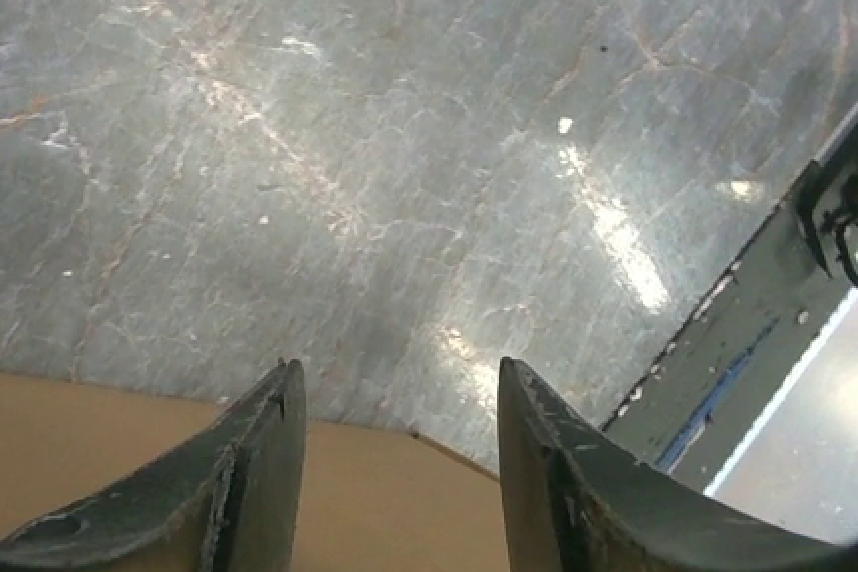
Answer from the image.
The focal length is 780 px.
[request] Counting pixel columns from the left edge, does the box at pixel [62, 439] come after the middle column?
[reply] No.
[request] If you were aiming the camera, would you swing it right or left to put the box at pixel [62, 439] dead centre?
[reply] Left.
